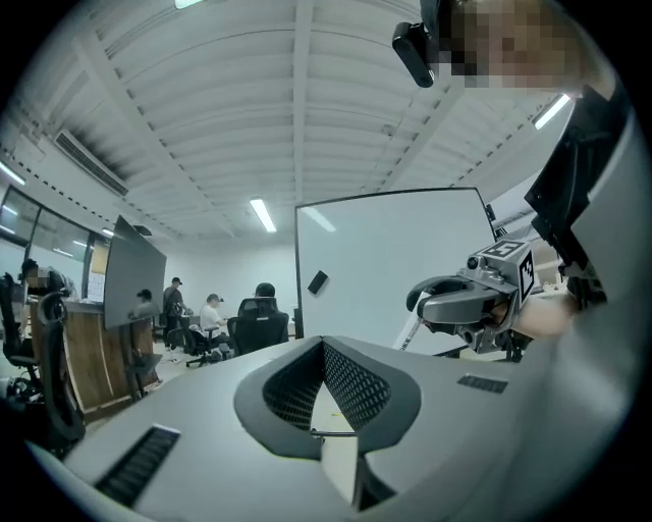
| pixel (x=343, y=236) z-depth | 0.798 m |
| pixel (x=224, y=270) depth (from camera) | 3.580 m |
| pixel (x=396, y=392) depth estimate | 0.051 m |
| sensor-to-pixel (x=450, y=193) distance | 0.745 m |
| closest to lens, pixel (x=283, y=116) or pixel (x=405, y=196) | Pixel (x=405, y=196) |
| camera depth of pixel (x=317, y=169) | 2.168 m |
| line length pixel (x=283, y=116) to pixel (x=343, y=236) | 1.556 m |
